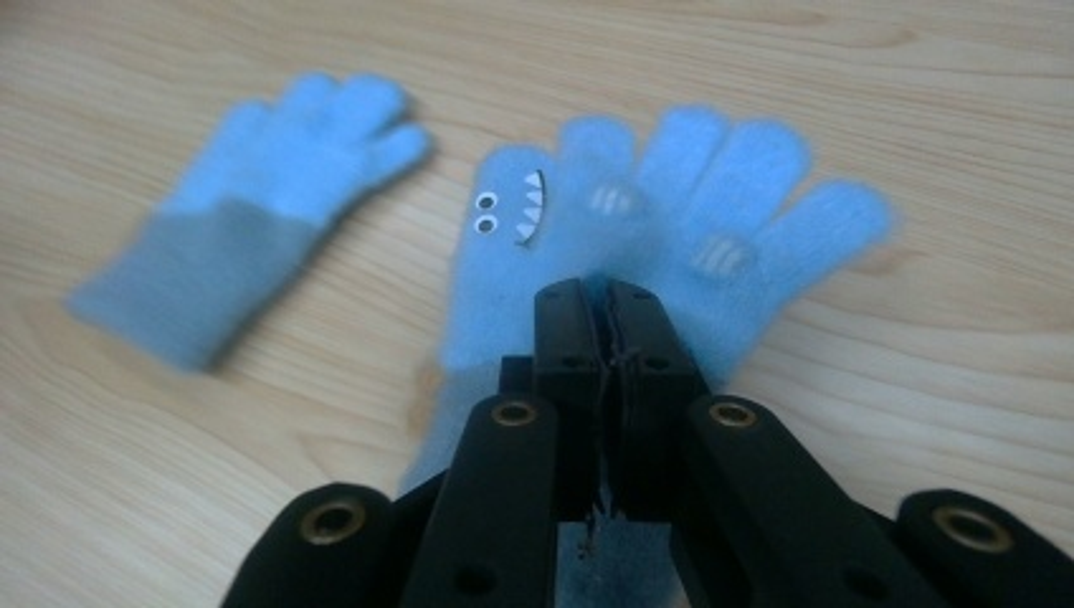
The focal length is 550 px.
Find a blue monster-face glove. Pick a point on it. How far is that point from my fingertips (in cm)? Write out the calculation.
Where the fingertips would meet: pixel (579, 335), depth: about 11.2 cm
Blue monster-face glove: pixel (297, 158), depth: about 20.1 cm
Forward = object depth - fingertip depth = 20.1 - 11.2 = 8.9 cm
Right of the fingertips: about -9.6 cm
Down from the fingertips: about -6.0 cm
Straight-line distance = sqrt(forward^2 + right^2 + down^2) = sqrt(8.9^2 + (-9.6)^2 + (-6.0)^2) = 14.4 cm
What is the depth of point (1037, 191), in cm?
17.7
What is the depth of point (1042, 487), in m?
0.14
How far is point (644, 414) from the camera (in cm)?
7.8
